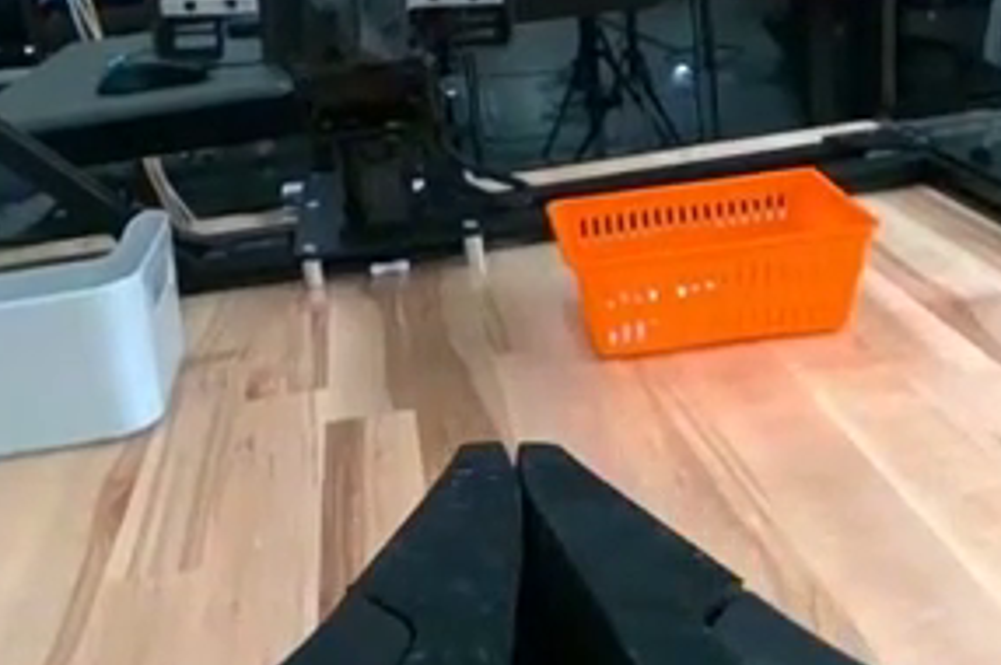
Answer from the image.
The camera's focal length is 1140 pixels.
[INFO] breadth of the basket located at column 719, row 260 (cm): 13.9
[INFO] camera depth of the basket located at column 719, row 260 (cm): 55.4
